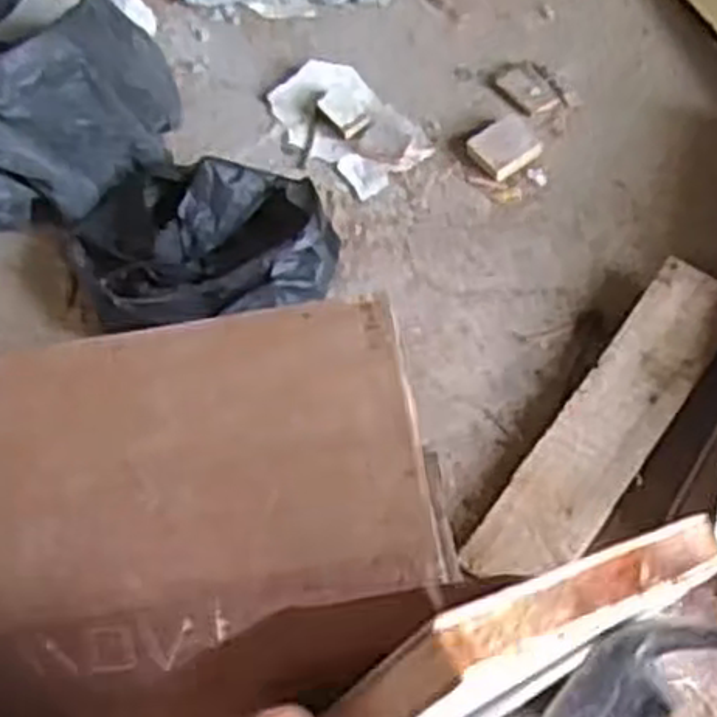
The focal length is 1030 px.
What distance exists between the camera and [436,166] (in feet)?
2.967

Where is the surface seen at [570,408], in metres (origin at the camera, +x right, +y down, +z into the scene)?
(0.158, 0.038, 0.767)

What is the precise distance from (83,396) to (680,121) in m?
0.573

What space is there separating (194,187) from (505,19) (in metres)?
0.346

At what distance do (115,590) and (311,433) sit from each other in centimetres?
13.0

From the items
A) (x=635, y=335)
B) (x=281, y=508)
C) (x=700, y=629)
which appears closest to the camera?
(x=700, y=629)

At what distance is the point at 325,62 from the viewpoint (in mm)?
958

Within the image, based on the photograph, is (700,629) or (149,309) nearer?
(700,629)

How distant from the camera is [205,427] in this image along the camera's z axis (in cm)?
57.0

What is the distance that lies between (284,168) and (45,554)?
18.41 inches

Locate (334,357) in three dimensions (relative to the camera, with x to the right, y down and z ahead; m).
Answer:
(-0.013, 0.000, 0.581)

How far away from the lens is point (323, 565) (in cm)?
53.3

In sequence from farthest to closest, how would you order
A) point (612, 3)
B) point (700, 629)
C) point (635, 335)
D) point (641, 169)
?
point (612, 3) > point (641, 169) > point (635, 335) > point (700, 629)

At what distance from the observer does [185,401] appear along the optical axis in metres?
0.577

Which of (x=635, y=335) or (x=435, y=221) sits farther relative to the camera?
(x=435, y=221)

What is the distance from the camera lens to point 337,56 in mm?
961

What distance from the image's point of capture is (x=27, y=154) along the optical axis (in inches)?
29.64

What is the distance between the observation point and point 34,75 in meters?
0.740

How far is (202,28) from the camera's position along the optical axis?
99.6 cm

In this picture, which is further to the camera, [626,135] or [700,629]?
[626,135]

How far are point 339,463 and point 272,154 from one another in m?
0.445

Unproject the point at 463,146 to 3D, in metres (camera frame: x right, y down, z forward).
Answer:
(0.092, -0.185, 0.903)

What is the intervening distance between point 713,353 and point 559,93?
29.5cm
